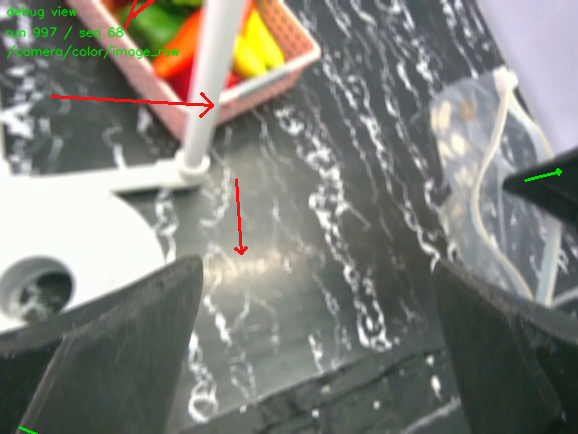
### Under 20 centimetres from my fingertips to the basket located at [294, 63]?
no

